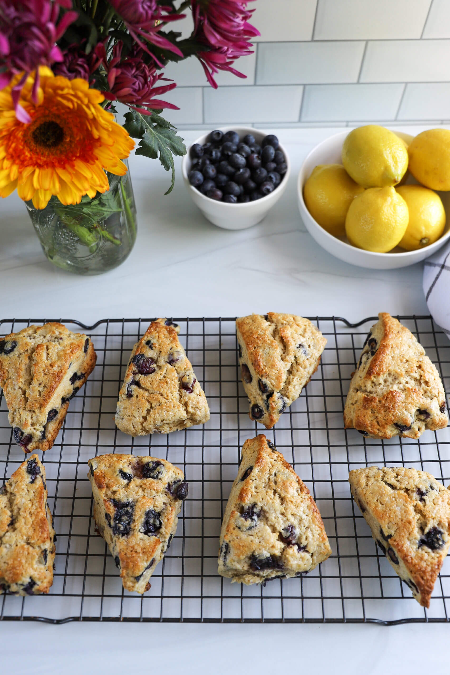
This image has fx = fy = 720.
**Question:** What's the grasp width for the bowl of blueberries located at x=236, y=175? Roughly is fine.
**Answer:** 10 centimeters

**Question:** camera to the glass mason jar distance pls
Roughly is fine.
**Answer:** 65 centimeters

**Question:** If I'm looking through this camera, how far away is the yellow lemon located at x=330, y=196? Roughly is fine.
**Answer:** 71 centimeters

